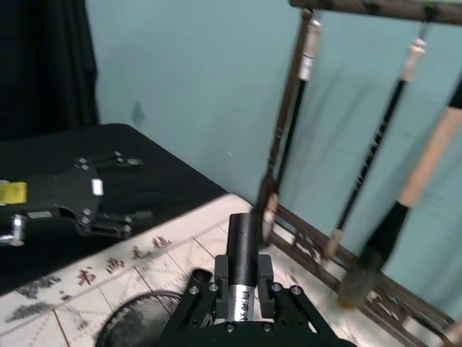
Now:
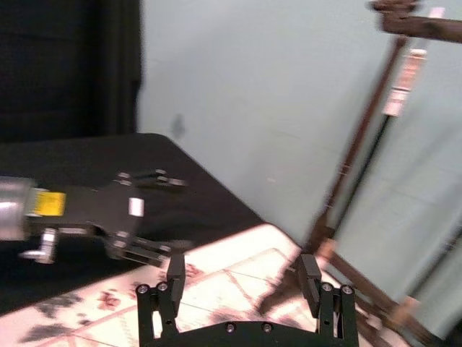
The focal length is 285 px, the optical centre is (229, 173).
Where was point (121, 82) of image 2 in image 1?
[72, 75]
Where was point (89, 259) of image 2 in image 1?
[63, 245]
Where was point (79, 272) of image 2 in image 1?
[55, 257]
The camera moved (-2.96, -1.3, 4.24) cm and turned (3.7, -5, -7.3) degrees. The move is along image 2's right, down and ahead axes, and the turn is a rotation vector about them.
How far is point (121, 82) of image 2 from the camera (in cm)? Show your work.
In image 1: (72, 75)
Lens distortion: small
With the camera's turn undone = (72, 75) rotated by (-3.7, 5, 7.3) degrees = (117, 82)
Shift in x = 117 − 121 = -4 px, too small to triangulate
Depth by eye ≈ 88.1 cm
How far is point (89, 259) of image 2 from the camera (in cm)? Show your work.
In image 1: (63, 245)
Lens distortion: small
With the camera's turn undone = (63, 245) rotated by (-3.7, 5, 7.3) degrees = (84, 241)
Shift in y = 241 − 259 = -18 px
Pixels from centre = 241 − 173 = 68 px
Depth = (focal length × move down − pixels from centre × move ahead) / shift = (285 × (-1.3) − 68 × 4.24) / (-18) = (-370.5 − 288.32) / (-18) = -658.82 / (-18) = 36.6 cm
